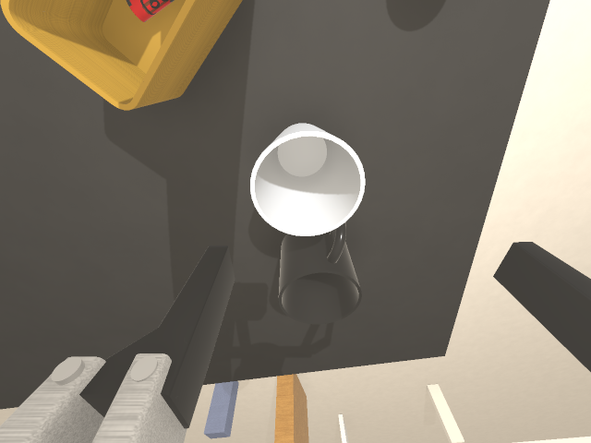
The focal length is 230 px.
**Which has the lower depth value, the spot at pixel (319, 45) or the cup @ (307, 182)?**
The spot at pixel (319, 45) is closer to the camera.

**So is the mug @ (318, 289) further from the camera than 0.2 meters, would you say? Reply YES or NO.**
YES

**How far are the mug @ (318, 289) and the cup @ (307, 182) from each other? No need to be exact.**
About 14 centimeters.

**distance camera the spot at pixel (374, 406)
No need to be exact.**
Its depth is about 224 centimeters.

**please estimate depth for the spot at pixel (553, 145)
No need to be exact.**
86 centimeters or so.

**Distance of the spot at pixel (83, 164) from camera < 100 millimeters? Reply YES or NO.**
NO

